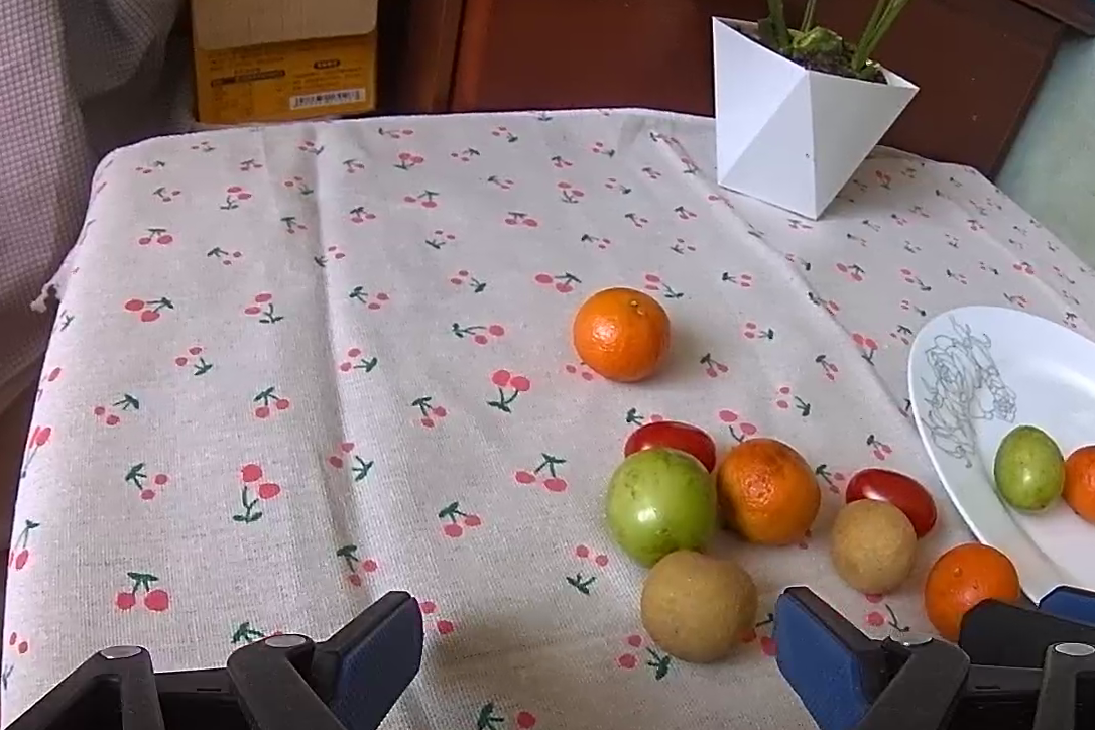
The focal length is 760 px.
Could you check which is nearer to the camera, the green fruit or the cardboard box? the green fruit
The green fruit — how wide is it in reality? Give it in inches. about 1.2 inches
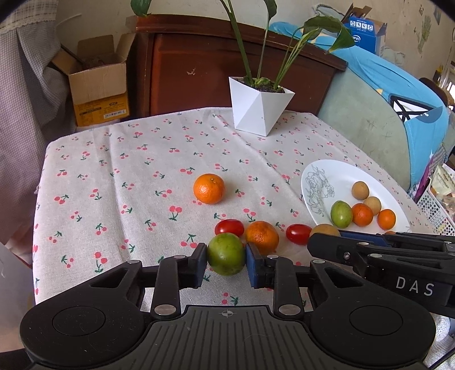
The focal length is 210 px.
Could you check which is nearer to the camera, the lone orange or the green fruit? the green fruit
